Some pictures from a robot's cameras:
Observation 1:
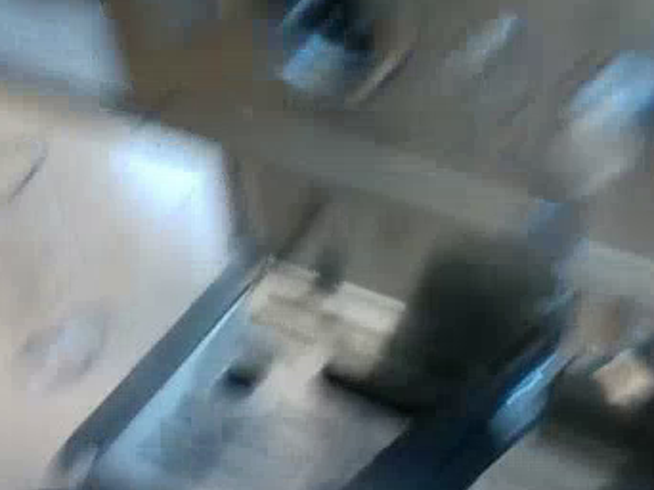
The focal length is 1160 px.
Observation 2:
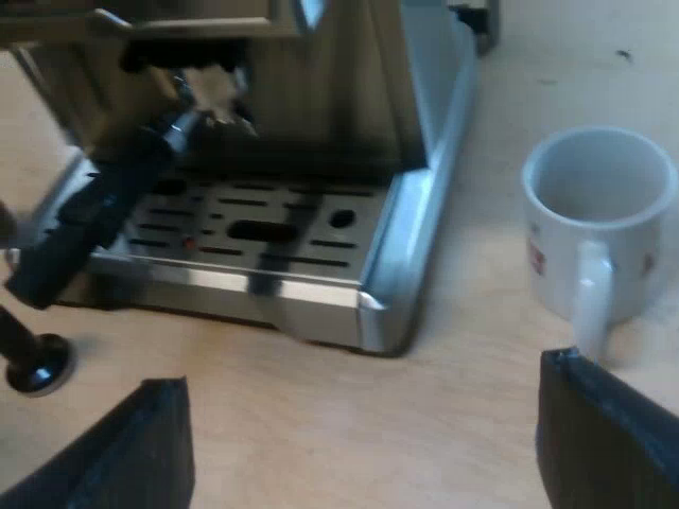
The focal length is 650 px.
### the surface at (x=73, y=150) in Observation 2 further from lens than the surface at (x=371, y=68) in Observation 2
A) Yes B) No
A

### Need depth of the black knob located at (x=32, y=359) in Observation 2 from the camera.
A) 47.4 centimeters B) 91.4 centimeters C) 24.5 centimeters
A

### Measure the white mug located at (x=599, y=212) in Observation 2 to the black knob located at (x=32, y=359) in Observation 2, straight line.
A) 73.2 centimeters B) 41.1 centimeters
B

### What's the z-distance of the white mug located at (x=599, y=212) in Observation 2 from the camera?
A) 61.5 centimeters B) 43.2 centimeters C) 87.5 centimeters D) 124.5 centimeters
B

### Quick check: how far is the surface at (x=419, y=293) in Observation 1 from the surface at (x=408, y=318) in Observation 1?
1.8 centimeters

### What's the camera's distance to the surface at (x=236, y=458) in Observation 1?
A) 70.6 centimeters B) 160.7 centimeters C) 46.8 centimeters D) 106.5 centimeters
C

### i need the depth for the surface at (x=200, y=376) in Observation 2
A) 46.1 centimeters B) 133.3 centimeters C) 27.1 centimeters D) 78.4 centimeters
A

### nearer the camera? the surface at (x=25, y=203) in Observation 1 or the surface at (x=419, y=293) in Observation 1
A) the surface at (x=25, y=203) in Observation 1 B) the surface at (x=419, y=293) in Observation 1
B

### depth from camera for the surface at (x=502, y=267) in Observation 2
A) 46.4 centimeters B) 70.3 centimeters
A

